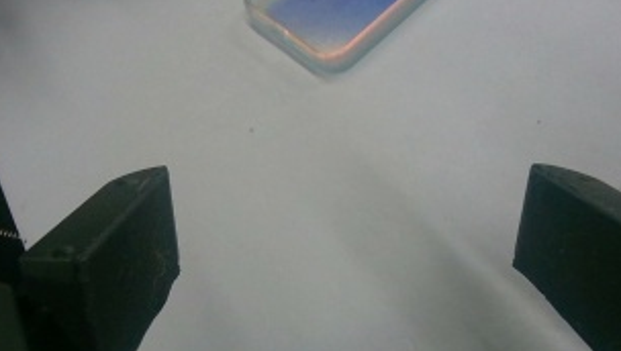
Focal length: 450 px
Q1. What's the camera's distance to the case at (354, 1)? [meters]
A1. Approximately 0.212 m.

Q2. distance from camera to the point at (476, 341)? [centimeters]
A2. Looks like 12.7 cm.

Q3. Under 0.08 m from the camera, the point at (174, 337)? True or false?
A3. False

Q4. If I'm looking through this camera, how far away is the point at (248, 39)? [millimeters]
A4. Somewhere near 223 mm.

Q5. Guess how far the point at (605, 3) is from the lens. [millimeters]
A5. 169 mm.

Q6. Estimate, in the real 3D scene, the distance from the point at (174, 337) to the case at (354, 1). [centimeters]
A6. They're about 16.6 cm apart.

